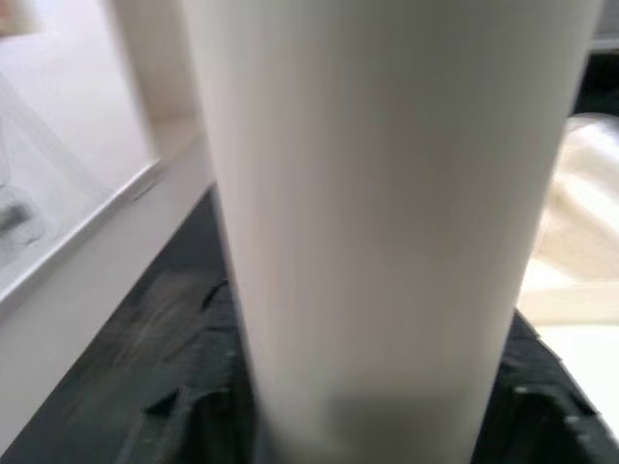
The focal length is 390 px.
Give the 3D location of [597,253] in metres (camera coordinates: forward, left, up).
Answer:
(0.339, -0.247, -0.023)

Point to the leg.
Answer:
(387, 214)

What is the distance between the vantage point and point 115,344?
11.68 inches

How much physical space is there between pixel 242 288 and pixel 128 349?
0.279m

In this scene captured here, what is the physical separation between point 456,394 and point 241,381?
0.106ft

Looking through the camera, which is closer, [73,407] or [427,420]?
[427,420]

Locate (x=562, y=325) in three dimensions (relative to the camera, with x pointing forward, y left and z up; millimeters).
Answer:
(284, -182, -71)

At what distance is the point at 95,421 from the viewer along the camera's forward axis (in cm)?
24.4

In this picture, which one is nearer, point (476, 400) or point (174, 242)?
point (476, 400)

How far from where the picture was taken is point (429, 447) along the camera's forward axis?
60 millimetres

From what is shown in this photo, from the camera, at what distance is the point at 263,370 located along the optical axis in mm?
60

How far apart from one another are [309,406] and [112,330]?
0.988 ft

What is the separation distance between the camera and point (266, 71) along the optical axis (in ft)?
0.154

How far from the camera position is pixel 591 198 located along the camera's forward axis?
358 millimetres

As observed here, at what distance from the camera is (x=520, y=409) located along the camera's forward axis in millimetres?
59

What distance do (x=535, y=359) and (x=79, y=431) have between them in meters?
0.272

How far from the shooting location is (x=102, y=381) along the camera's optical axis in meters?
0.270

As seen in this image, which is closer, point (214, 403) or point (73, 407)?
point (214, 403)
